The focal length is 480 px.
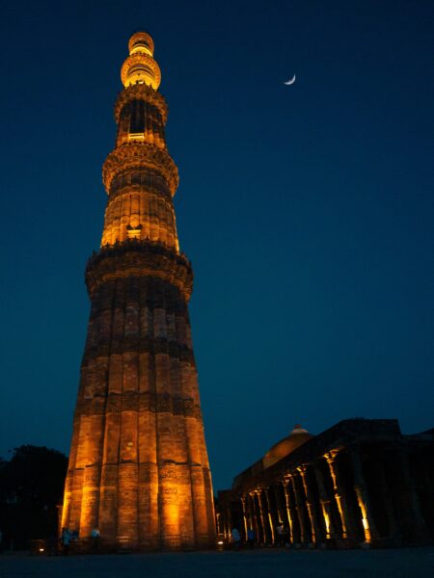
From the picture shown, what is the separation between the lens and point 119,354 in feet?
86.2

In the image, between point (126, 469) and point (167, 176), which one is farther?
point (167, 176)

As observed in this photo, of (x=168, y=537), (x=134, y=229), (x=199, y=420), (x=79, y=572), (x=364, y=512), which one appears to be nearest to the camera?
(x=79, y=572)

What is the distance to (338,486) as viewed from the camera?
61.8 feet

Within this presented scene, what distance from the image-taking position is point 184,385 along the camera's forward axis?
87.5ft

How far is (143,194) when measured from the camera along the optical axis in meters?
33.9

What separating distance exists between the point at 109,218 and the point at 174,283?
23.4 ft

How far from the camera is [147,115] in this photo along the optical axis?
39812 mm

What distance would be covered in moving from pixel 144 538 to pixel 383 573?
53.4 ft

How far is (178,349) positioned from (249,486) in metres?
11.5

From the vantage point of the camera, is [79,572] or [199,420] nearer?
[79,572]

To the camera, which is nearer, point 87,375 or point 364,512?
point 364,512

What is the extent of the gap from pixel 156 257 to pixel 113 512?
14726mm

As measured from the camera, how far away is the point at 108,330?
27.4m

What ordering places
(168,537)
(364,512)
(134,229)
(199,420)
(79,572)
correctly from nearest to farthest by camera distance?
(79,572), (364,512), (168,537), (199,420), (134,229)

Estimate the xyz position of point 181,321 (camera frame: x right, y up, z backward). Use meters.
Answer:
(-2.17, -1.99, -29.31)

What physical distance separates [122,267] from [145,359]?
6566 millimetres

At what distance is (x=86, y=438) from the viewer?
78.6 ft

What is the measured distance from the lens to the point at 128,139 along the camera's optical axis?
37.4 meters

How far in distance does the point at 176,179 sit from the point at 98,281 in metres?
12.6

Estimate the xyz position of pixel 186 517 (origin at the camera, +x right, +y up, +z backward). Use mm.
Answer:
(-1436, -10826, -22453)

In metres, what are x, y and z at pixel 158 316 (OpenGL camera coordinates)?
(-3.44, -1.62, -28.00)

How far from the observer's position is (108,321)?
27.7m
